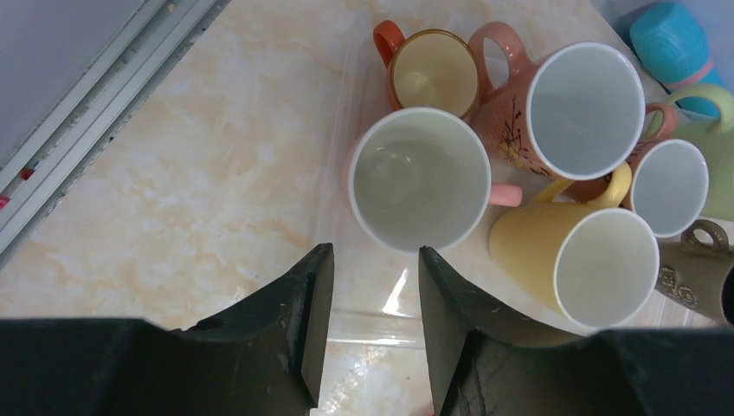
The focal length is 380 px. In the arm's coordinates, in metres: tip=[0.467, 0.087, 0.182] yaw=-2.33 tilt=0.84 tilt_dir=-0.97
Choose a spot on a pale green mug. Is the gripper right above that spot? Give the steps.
Pale green mug: pixel (710, 133)
Where the gripper would land: (327, 222)
Gap right in the picture ≈ 0.274 m
Gap up in the picture ≈ 0.070 m
Picture right, in the arm's axes = (cos(yaw), sin(yaw)) = (cos(-2.33), sin(-2.33)) = (-0.688, -0.725)
Picture up, in the arm's axes = (-sin(yaw), cos(yaw)) = (0.725, -0.688)
Move = gap right × picture right + gap up × picture up = 0.274 × (-0.688, -0.725) + 0.070 × (0.725, -0.688) = (-0.138, -0.247) m
Goal = tip + move = (0.467, 0.087) + (-0.138, -0.247) = (0.329, -0.160) m
Length of the move = √((-0.138)² + (-0.247)²) = 0.283 m
Lined up (within 0.02 m)? 0.283 ≥ 0.02, so no
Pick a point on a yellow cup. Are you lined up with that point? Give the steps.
Yellow cup: pixel (608, 244)
Where the gripper would land: (327, 222)
Gap right in the picture ≈ 0.189 m
Gap up in the picture ≈ -0.011 m
Picture right, in the arm's axes = (cos(yaw), sin(yaw)) = (cos(-2.33), sin(-2.33)) = (-0.688, -0.725)
Picture up, in the arm's axes = (-sin(yaw), cos(yaw)) = (0.725, -0.688)
Move = gap right × picture right + gap up × picture up = 0.189 × (-0.688, -0.725) + (-0.011) × (0.725, -0.688) = (-0.138, -0.129) m
Goal = tip + move = (0.467, 0.087) + (-0.138, -0.129) = (0.329, -0.042) m
Length of the move = √((-0.138)² + (-0.129)²) = 0.189 m
Lined up (within 0.02 m)? 0.189 ≥ 0.02, so no
